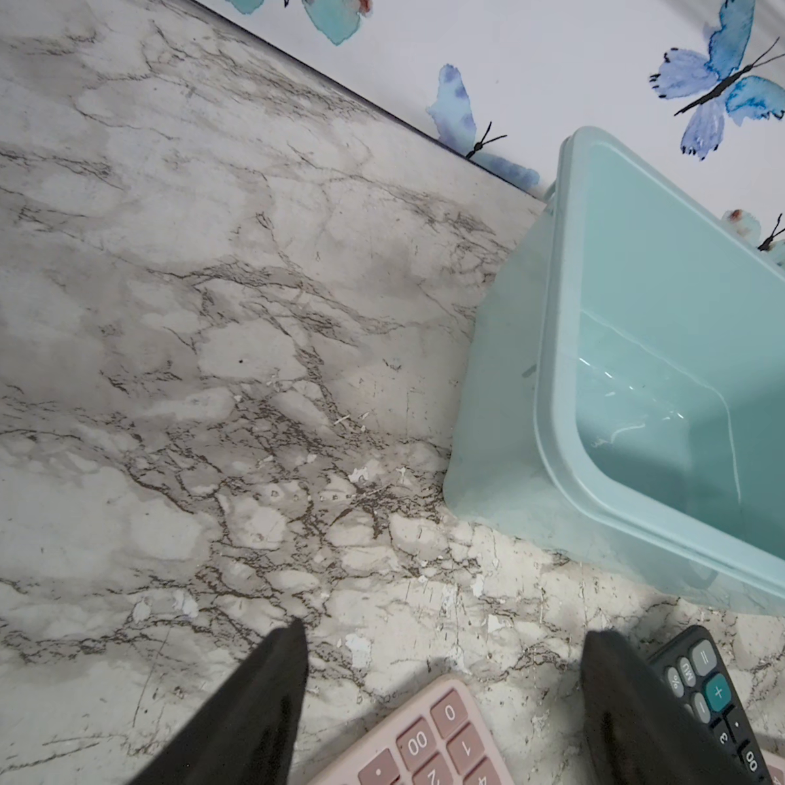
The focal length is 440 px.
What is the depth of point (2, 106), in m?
0.25
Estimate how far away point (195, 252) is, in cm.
26.9
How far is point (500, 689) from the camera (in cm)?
26.3
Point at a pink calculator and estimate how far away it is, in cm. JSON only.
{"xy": [430, 745], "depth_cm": 22.6}
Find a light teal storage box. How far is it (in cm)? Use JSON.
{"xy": [674, 432], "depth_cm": 40.5}
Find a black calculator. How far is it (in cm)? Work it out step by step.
Pixel: (687, 663)
Edges: (671, 640), (759, 746)
Span in pixels = √((759 − 671)² + (746 − 640)²) = 138 px
Physical span ≈ 9.4 cm
Distance = focal length × physical span ÷ span in pixels = 440 × 9.4 ÷ 138 = 30.0 cm
